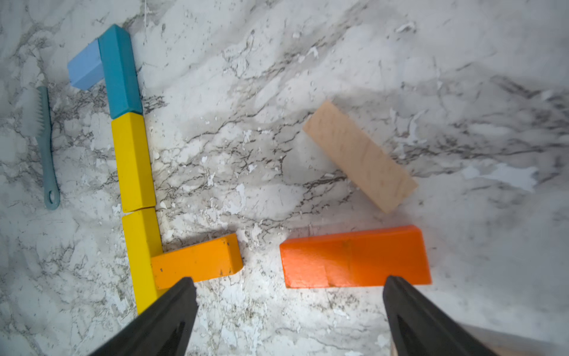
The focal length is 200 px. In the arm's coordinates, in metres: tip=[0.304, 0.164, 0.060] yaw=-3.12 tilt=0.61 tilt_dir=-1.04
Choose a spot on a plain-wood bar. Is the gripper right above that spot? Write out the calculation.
Plain-wood bar: at (359, 157)
Spot straight below the gripper: (307, 260)
Error right in the picture ~ 0.034 m
Error up in the picture ~ 0.064 m
Picture right, in the arm's axes = (cos(yaw), sin(yaw)) = (cos(-3.12), sin(-3.12)) = (-1.000, -0.022)
Picture up, in the arm's axes = (-sin(yaw), cos(yaw)) = (0.022, -1.000)
Move = error right * picture right + error up * picture up = 0.034 * (-1.000, -0.022) + 0.064 * (0.022, -1.000) = (-0.033, -0.065) m
Target = tip + move = (0.304, 0.164) + (-0.033, -0.065) = (0.271, 0.099) m
Distance to move = sqrt((-0.033)**2 + (-0.065)**2) = 0.073 m
Lined up (within 0.02 m)? 0.073 >= 0.02, so no
